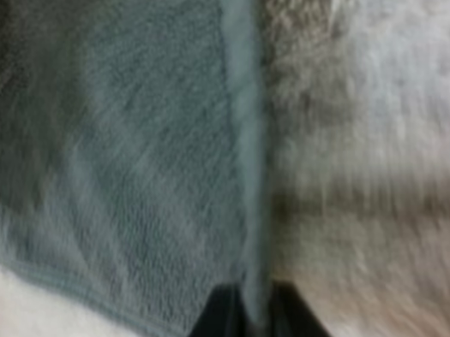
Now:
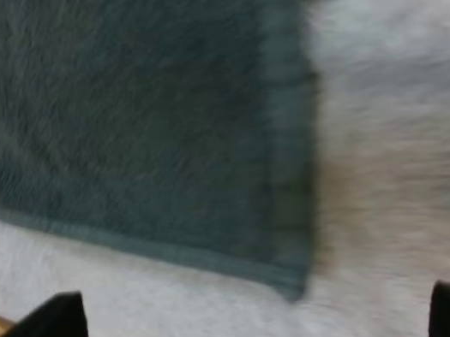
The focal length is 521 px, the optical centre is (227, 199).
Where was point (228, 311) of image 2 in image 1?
out of view
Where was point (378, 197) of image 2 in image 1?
out of view
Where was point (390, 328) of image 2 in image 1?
out of view
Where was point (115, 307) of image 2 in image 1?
out of view
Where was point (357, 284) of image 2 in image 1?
out of view
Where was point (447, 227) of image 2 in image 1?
out of view
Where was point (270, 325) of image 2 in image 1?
out of view
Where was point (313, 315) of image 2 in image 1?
out of view
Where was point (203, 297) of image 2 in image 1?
out of view
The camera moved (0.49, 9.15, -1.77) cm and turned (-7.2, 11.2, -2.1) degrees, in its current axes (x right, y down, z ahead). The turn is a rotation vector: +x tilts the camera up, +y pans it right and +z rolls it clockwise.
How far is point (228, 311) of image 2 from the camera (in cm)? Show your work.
In image 1: out of view, so can't triangulate
Depth by eye ≈ 21.3 cm
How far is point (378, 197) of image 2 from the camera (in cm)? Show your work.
In image 1: out of view, so can't triangulate
Depth by eye ≈ 15.7 cm
